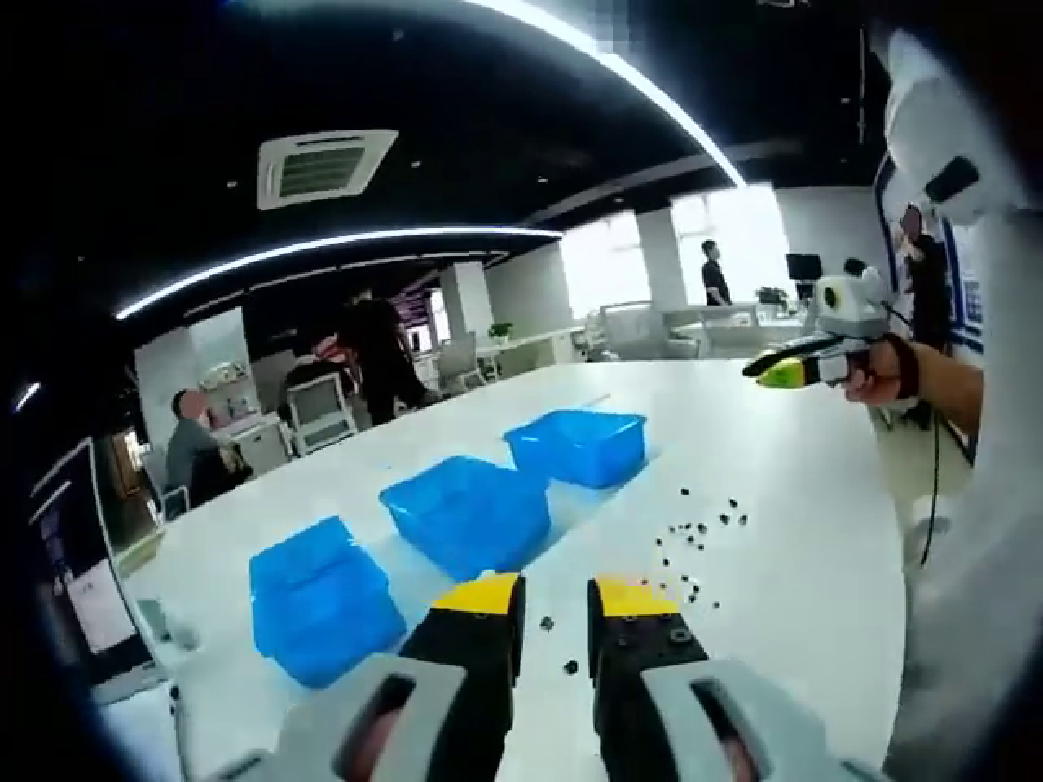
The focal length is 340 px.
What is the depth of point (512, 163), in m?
2.62
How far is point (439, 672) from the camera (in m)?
0.06
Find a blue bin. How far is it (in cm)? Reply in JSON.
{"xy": [592, 448], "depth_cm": 37.3}
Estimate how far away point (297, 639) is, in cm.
15.1
